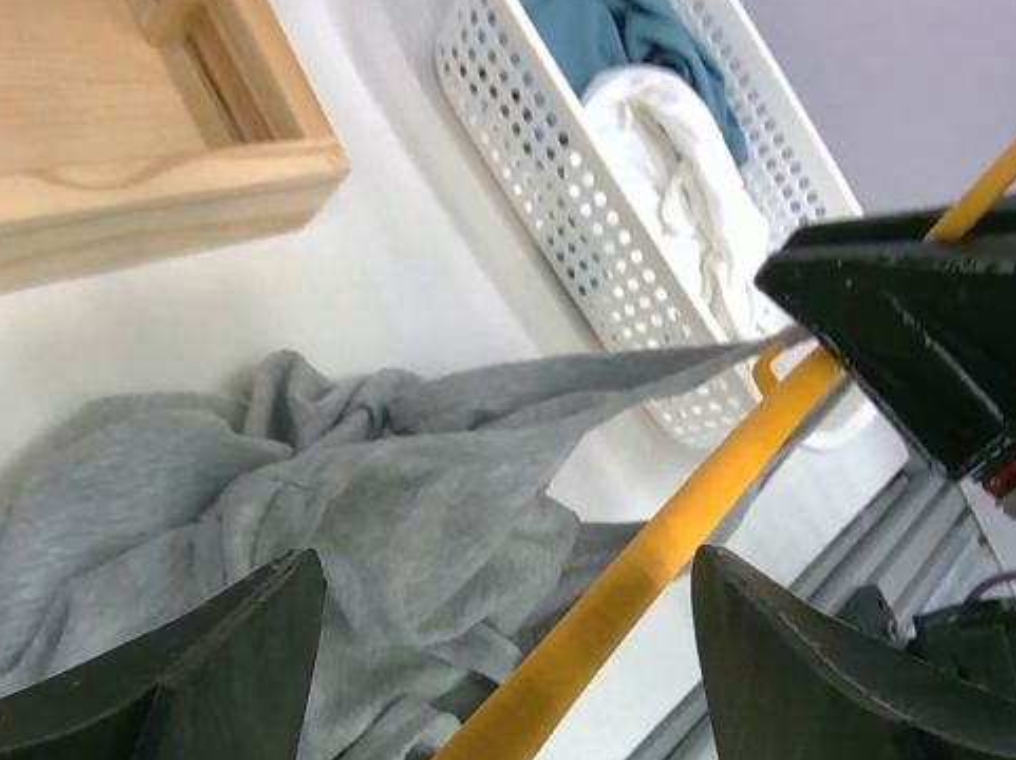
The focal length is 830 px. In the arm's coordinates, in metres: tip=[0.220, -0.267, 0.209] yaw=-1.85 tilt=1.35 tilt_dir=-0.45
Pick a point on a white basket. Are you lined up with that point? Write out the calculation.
White basket: pixel (514, 102)
Spot straight below the gripper: (179, 699)
Offset right in the image ≈ 0.103 m
Offset up in the image ≈ 0.304 m
Image right, in the arm's axes = (cos(yaw), sin(yaw)) = (cos(-1.85), sin(-1.85)) = (-0.276, -0.961)
Image up, in the arm's axes = (-sin(yaw), cos(yaw)) = (0.961, -0.276)
Move = offset right × image right + offset up × image up = 0.103 × (-0.276, -0.961) + 0.304 × (0.961, -0.276) = (0.264, -0.183) m
New position = tip + move = (0.220, -0.267) + (0.264, -0.183) = (0.484, -0.450) m
Distance to move = √(0.264² + (-0.183)²) = 0.321 m
Lined up (within 0.02 m)? 0.321 ≥ 0.02, so no
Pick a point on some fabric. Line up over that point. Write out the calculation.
Fabric: pixel (157, 499)
Spot straight below the gripper: (179, 699)
Offset right in the image ≈ -0.034 m
Offset up in the image ≈ 0.049 m
Image right, in the arm's axes = (cos(yaw), sin(yaw)) = (cos(-1.85), sin(-1.85)) = (-0.276, -0.961)
Image up, in the arm's axes = (-sin(yaw), cos(yaw)) = (0.961, -0.276)
Move = offset right × image right + offset up × image up = -0.034 × (-0.276, -0.961) + 0.049 × (0.961, -0.276) = (0.056, 0.019) m
New position = tip + move = (0.220, -0.267) + (0.056, 0.019) = (0.276, -0.248) m
Distance to move = √(0.056² + 0.019²) = 0.059 m
Lined up before moving (within 0.02 m)? 0.059 ≥ 0.02, so no
